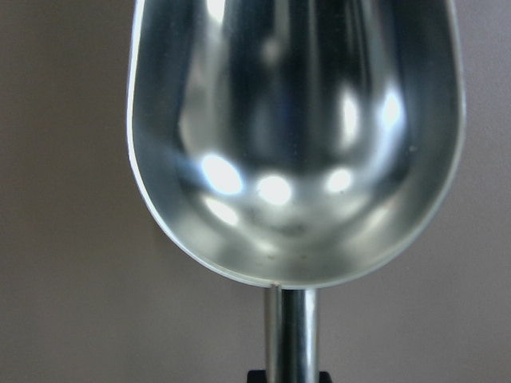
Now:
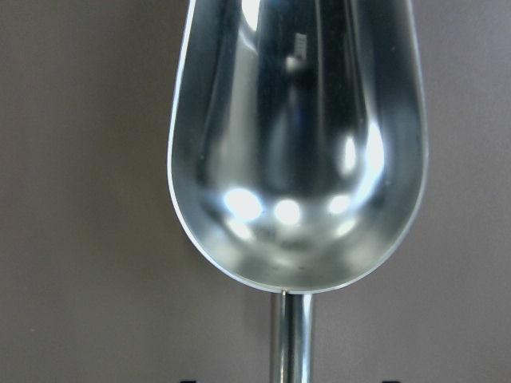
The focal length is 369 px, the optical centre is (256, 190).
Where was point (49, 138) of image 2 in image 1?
[2, 102]
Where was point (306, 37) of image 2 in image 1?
out of view
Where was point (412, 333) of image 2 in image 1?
[400, 323]
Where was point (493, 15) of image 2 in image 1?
out of view
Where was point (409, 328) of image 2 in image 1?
[396, 317]
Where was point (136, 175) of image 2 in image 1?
[102, 146]
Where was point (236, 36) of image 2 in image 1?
out of view
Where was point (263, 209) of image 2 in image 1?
[244, 181]
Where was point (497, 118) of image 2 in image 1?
[492, 92]
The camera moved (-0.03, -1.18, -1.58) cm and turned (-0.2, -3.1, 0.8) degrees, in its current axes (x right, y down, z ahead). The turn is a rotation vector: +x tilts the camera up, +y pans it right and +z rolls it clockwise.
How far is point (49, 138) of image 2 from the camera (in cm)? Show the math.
Same point in image 1: (2, 102)
Lens distortion: small
Without the rotation = (2, 102) rotated by (0.2, 3.1, -0.8) degrees = (29, 107)
Disparity in y = 107 - 138 = -31 px
Pixels from centre = 107 - 190 = -83 px
Depth = (focal length * move down - pixels from centre * move ahead) / disparity = (369 * (-1.18) - (-83) * (-1.58)) / (-31) = (-435.42 - 131.14) / (-31) = -566.56 / (-31) = 18.3 cm
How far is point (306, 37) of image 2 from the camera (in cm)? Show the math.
Same point in image 1: out of view, so can't triangulate
Depth by eye ~ 15.0 cm
